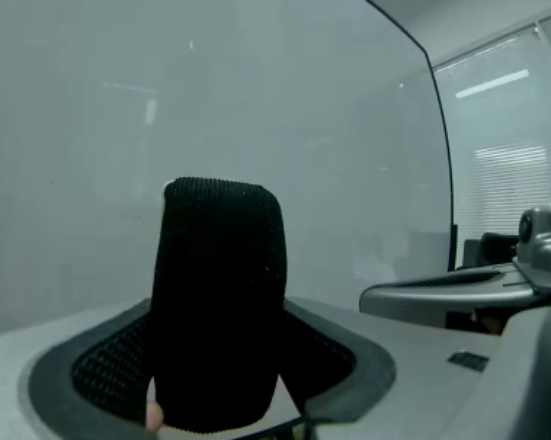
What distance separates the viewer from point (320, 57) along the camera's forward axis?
29.1 cm

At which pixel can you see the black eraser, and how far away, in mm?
[215,301], 98 mm

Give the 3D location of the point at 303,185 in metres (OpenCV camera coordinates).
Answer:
(0.034, -0.042, 0.269)

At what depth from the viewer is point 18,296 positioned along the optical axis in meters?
0.112

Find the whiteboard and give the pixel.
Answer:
(154, 115)

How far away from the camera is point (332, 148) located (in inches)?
11.66

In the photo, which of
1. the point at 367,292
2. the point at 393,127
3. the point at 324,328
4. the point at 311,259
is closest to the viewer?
the point at 324,328

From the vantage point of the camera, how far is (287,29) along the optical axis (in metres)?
0.258

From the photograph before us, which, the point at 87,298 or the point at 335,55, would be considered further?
the point at 335,55

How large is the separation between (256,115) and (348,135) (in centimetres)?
15.1

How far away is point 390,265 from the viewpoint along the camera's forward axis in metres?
0.388

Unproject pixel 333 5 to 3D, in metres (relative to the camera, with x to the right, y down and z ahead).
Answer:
(0.145, -0.412, 0.327)

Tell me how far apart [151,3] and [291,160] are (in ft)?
0.869

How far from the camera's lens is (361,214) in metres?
0.332

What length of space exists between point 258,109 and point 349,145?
15.2cm

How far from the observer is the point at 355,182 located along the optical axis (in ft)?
1.061

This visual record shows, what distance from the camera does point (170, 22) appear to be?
6.91 inches

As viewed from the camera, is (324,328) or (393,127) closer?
(324,328)

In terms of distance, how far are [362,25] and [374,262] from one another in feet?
1.565
